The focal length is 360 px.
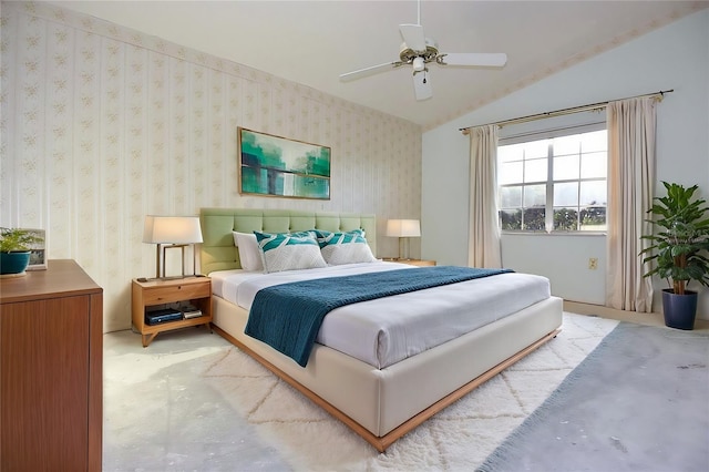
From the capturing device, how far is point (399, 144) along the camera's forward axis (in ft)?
17.9

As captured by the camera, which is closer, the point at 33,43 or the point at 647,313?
the point at 33,43

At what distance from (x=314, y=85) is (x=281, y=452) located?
3.87 m

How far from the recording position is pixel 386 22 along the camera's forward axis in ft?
10.9

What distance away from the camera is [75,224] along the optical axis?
2893 mm

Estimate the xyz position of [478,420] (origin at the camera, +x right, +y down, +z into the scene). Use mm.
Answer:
(633, 945, 1824)

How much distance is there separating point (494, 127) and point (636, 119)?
1.55m

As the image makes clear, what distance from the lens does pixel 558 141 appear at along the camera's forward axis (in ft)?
14.9

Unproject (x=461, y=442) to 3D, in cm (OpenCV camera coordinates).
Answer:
(49, 95, 164)

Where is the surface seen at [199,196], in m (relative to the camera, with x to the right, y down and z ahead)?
(-1.53, -0.39, 3.53)

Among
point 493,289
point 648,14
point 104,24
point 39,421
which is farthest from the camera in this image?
point 648,14

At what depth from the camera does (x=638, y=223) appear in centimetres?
386

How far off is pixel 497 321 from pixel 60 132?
3588mm

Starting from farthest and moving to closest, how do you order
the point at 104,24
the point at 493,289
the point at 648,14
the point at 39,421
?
1. the point at 648,14
2. the point at 104,24
3. the point at 493,289
4. the point at 39,421

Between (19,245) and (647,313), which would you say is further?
(647,313)

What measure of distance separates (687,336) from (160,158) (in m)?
4.99

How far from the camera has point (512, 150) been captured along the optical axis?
495 centimetres

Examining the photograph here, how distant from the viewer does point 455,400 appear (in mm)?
1951

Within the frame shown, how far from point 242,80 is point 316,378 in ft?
10.5

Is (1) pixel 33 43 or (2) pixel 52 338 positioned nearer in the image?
(2) pixel 52 338

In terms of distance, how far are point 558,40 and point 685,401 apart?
11.8ft

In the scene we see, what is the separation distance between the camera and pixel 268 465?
149 centimetres

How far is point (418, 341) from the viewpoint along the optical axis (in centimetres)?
181
